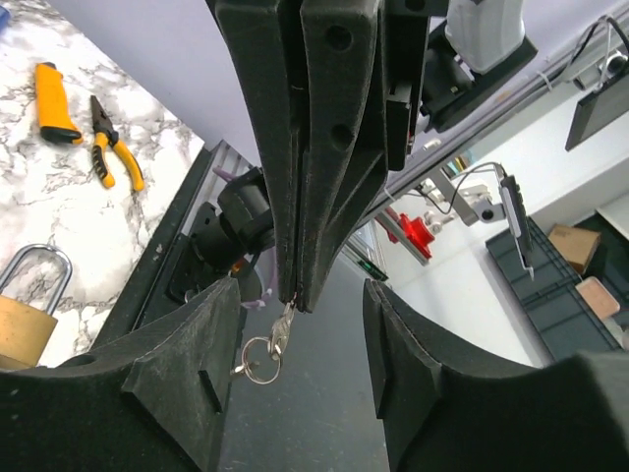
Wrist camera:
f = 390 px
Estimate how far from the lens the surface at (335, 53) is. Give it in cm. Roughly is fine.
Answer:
11 cm
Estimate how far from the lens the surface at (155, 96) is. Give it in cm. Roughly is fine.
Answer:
68 cm
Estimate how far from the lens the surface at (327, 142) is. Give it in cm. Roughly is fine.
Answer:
13 cm
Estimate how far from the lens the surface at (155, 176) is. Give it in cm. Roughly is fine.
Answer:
54 cm
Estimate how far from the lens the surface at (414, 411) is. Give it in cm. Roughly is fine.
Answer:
7 cm
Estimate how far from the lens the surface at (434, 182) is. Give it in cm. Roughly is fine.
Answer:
80 cm
